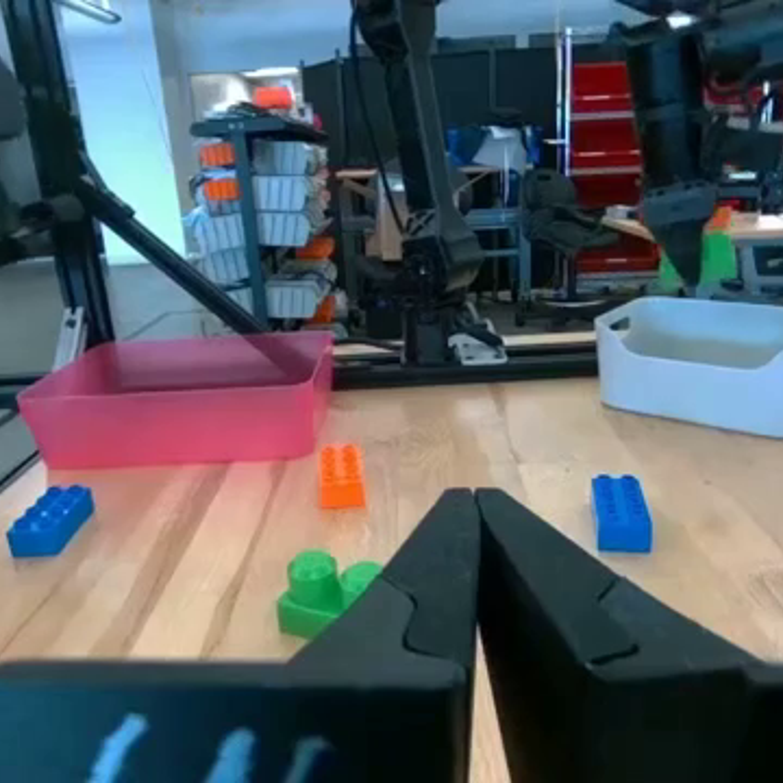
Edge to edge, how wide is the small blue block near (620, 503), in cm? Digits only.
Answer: 3.3
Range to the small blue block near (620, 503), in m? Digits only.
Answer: 0.447
